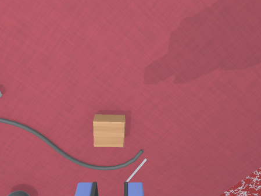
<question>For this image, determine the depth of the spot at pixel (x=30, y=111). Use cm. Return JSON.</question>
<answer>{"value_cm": 22.4}</answer>
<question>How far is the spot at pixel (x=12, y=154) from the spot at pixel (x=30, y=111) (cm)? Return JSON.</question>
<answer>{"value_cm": 7.8}</answer>
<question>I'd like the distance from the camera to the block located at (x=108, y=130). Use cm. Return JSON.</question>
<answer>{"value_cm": 21.6}</answer>
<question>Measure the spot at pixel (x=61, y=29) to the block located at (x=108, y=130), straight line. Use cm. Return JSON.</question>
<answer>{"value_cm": 12.5}</answer>
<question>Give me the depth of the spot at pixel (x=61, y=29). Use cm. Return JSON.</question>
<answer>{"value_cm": 19.0}</answer>
